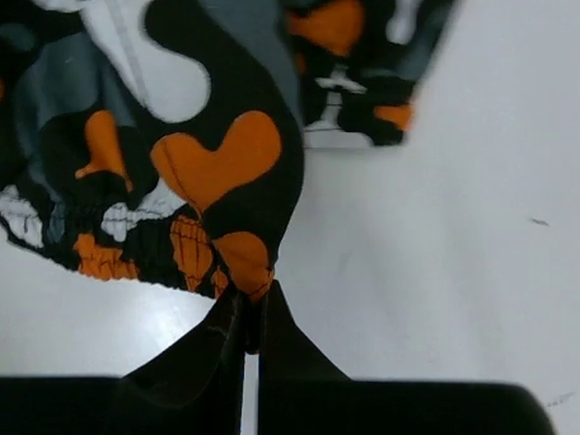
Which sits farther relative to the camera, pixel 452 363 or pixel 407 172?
pixel 452 363

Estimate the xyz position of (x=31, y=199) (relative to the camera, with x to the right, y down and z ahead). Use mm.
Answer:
(-86, -6, 163)

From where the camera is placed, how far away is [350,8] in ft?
0.614

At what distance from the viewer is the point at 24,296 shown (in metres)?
0.248

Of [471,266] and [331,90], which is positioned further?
[471,266]

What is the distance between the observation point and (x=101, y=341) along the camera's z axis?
0.261m

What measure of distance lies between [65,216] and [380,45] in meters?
0.132

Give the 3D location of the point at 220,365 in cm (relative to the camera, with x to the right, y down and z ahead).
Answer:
(-1.2, 2.5, 8.4)

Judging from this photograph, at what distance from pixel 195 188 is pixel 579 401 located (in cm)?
28.6

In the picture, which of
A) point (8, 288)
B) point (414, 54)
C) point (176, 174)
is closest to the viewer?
point (176, 174)

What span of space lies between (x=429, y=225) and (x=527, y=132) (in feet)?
0.200

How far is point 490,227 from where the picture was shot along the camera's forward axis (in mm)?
249

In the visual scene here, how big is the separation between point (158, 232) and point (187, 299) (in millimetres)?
100

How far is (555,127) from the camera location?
231mm

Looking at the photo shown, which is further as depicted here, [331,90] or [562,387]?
[562,387]

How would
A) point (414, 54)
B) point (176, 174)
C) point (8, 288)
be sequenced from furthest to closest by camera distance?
point (8, 288) > point (414, 54) > point (176, 174)

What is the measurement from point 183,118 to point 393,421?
9.9 cm

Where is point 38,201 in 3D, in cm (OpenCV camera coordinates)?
(-8.4, -0.5, 16.4)

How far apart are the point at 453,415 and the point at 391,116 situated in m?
0.194

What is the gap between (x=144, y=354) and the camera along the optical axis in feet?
0.871

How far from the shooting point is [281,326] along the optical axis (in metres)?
0.104

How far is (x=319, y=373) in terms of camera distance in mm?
81

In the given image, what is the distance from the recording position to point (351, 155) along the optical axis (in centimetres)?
23.1
